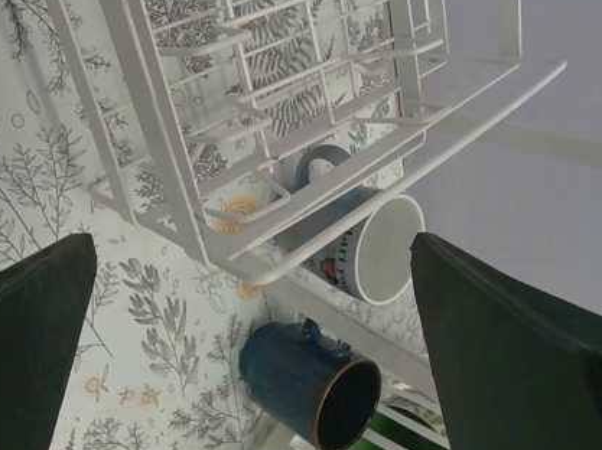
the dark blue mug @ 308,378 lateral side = right
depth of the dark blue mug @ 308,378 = 14 inches
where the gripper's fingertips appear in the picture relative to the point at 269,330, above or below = above
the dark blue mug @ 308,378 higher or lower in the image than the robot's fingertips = lower
